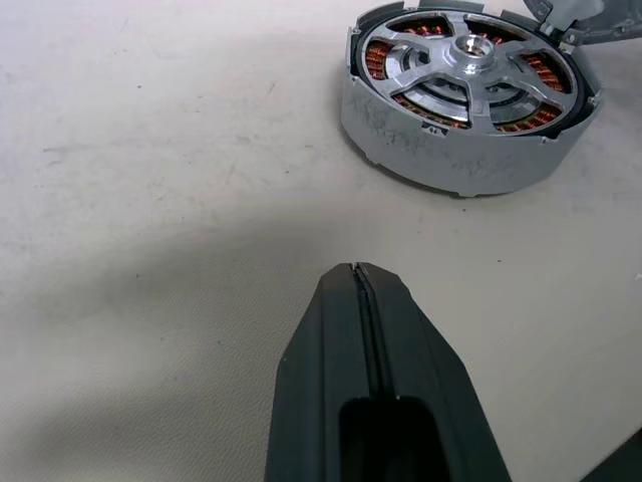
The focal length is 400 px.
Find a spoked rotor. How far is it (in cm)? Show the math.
Position in the image: (466, 62)
Edges: (363, 41), (576, 102)
Size in the image = √((576 - 363)² + (102 - 41)²) = 222 px
Real size ≈ 8.0 cm
Depth = focal length × real size / size in the image = 400 × 8.0 / 222 = 14.4 cm
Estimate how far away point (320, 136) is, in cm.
15.5
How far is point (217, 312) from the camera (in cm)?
10.8
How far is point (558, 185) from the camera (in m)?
0.147
